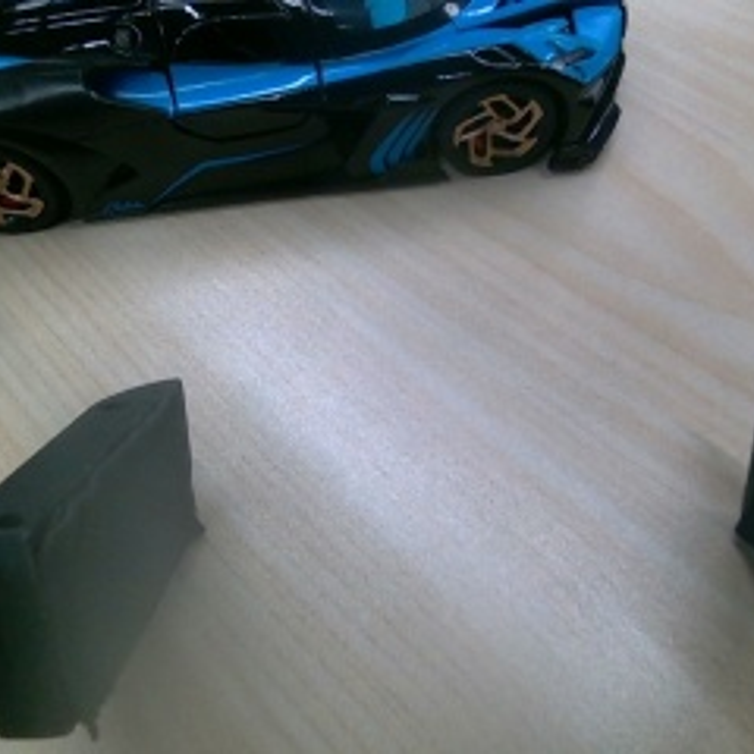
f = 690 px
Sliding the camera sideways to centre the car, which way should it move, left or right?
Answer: left
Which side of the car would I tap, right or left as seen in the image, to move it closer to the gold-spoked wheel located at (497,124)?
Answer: left
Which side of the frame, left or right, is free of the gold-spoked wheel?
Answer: left
